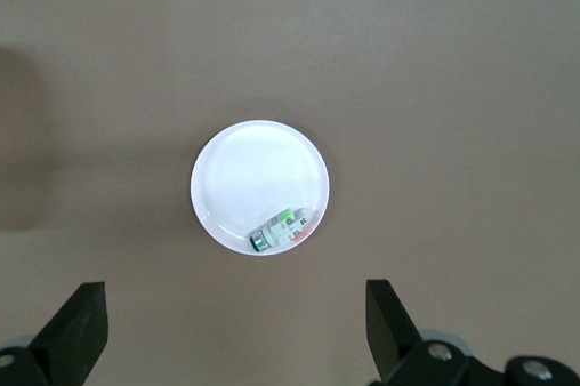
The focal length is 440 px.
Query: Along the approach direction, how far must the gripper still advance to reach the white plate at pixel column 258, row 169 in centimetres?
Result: roughly 43.3 cm
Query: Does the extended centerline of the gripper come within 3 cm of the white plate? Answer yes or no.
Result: no
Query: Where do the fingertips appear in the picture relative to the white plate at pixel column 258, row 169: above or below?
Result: below
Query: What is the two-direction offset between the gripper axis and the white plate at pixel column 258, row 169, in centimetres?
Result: right 0.6 cm / down 4.6 cm
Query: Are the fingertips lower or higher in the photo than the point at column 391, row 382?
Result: higher
